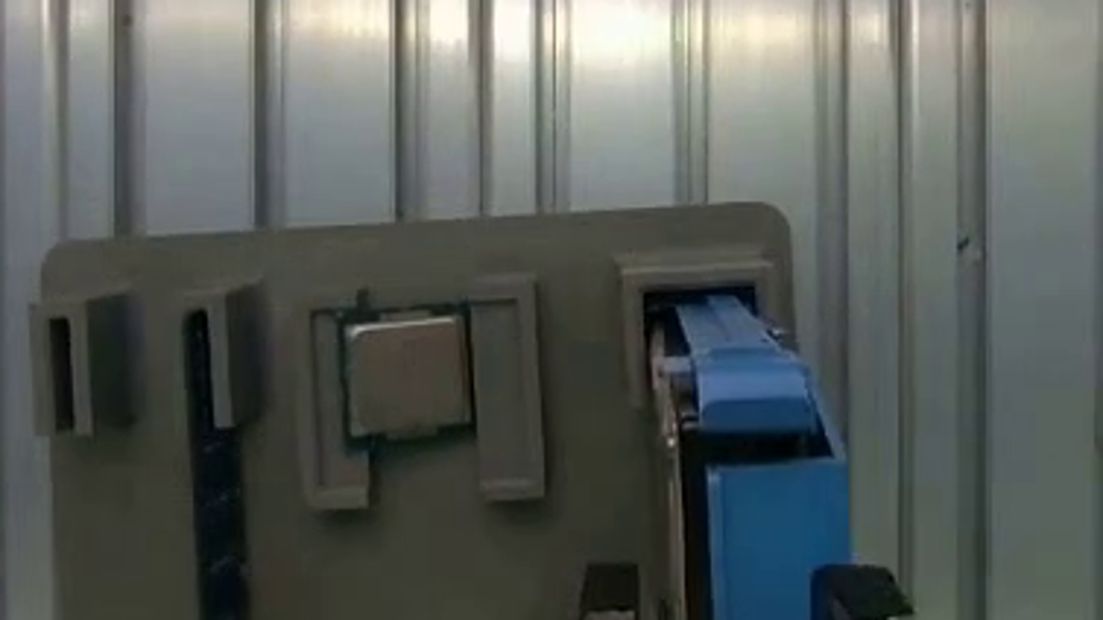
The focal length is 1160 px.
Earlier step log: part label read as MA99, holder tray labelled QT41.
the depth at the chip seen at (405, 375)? 31.0 centimeters
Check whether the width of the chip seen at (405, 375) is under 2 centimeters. No
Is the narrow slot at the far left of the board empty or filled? It looks empty
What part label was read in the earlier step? The part label was read as MA99.
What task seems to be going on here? Handling computer parts on a holder
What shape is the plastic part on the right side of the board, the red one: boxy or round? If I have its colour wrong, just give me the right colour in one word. Blue
